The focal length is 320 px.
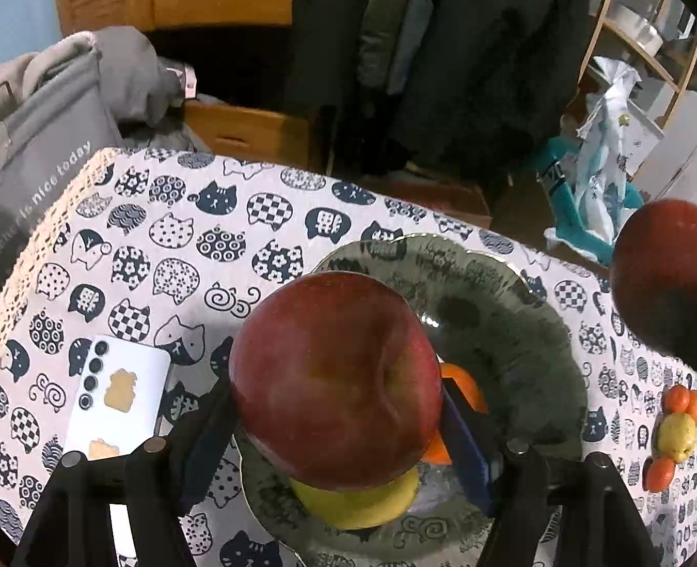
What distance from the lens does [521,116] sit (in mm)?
428

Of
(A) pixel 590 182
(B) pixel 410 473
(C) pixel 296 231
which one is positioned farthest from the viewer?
(A) pixel 590 182

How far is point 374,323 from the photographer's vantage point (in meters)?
0.085

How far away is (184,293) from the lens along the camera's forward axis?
226 millimetres

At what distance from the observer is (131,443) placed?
156 millimetres

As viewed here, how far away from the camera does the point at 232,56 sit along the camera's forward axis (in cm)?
58.3

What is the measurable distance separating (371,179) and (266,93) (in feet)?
1.071

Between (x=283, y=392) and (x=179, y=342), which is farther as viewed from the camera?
(x=179, y=342)

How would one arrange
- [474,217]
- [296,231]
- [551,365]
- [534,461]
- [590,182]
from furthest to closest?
[474,217]
[590,182]
[296,231]
[551,365]
[534,461]

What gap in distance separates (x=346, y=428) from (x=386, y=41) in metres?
0.472

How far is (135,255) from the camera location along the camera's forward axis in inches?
8.95

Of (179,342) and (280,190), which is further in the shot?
(280,190)

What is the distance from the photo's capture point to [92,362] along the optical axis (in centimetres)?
17.5

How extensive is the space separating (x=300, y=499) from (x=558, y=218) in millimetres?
518

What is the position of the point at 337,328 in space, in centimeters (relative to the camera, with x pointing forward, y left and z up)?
(8.0, 0.3, -1.1)

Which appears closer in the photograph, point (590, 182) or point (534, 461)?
point (534, 461)

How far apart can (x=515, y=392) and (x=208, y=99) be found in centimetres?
82.2

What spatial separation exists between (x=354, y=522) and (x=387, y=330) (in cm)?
12.1

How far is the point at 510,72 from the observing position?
0.392 metres

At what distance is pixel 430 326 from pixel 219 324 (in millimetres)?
165

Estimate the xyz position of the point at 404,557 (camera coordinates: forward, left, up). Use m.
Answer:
(0.156, -0.041, -0.187)

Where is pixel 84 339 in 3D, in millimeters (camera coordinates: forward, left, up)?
(186, 211, -42)

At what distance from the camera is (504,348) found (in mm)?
238
